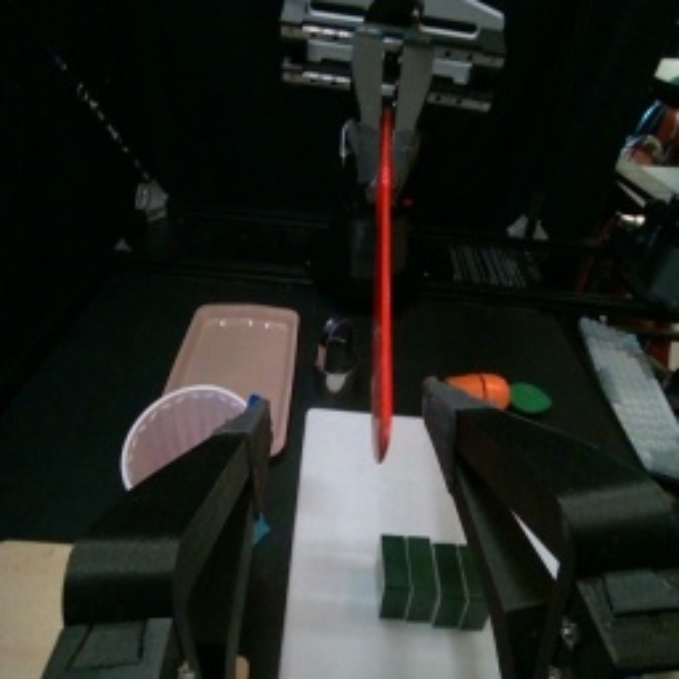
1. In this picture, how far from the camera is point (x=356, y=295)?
The z-distance from the camera to point (x=356, y=295) is 63.8 cm.
